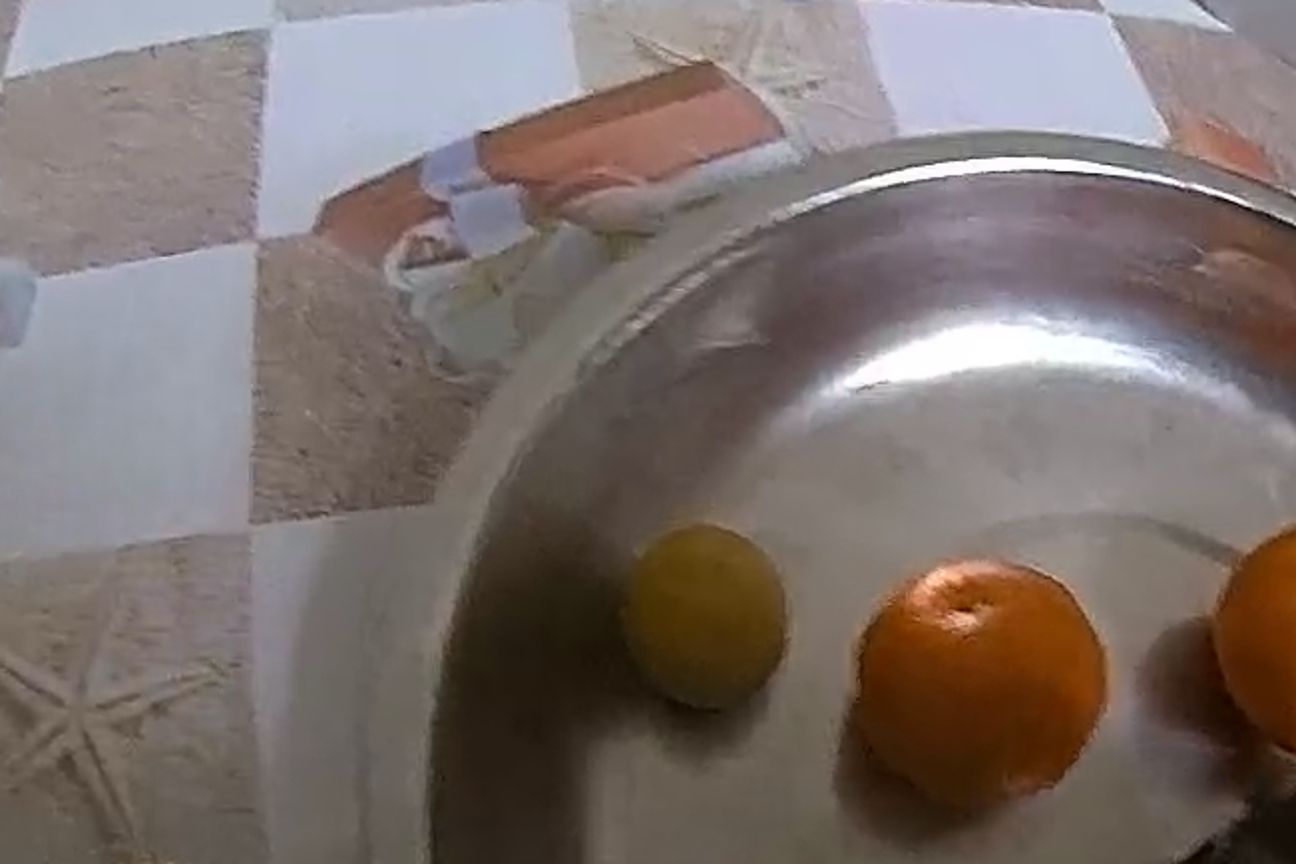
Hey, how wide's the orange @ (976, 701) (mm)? Something like 36 mm.
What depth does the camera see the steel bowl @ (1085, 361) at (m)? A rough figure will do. The depth is 0.22 m.
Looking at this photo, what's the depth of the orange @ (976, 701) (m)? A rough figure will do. Maybe 0.17 m.
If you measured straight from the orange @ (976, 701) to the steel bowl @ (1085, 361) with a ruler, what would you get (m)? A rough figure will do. About 0.09 m apart.
